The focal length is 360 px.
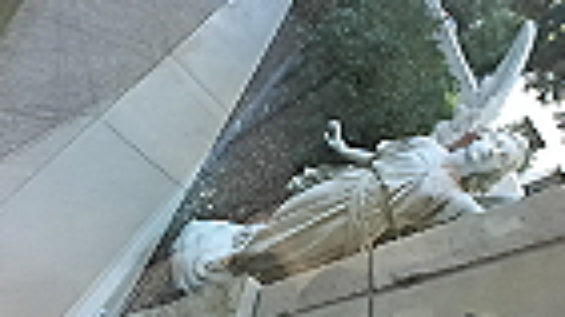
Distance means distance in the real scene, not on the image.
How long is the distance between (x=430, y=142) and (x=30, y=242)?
1.434 metres

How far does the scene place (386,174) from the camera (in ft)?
3.276

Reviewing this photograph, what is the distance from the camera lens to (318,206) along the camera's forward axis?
3.391ft

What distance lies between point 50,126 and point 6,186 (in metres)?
0.302

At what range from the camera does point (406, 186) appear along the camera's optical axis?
3.184 ft

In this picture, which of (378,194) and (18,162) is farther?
(18,162)

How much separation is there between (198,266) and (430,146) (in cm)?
83.8

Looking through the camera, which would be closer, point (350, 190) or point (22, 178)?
point (350, 190)

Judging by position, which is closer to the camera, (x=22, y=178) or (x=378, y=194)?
(x=378, y=194)

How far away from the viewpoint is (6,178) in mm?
1368

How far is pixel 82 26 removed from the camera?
1.852m

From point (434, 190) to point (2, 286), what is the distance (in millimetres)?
1435

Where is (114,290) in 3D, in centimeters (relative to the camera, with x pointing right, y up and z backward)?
(-64.8, -51.3, -142.7)

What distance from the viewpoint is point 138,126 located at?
1853mm

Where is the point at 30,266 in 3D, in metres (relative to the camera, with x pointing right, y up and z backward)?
(-0.906, -0.391, -1.346)

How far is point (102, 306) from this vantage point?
1393 millimetres

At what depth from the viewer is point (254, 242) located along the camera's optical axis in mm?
1102

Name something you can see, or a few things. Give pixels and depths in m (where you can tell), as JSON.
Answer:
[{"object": "white winged statue", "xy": [350, 202], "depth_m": 1.001}, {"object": "low wall", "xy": [498, 230]}]
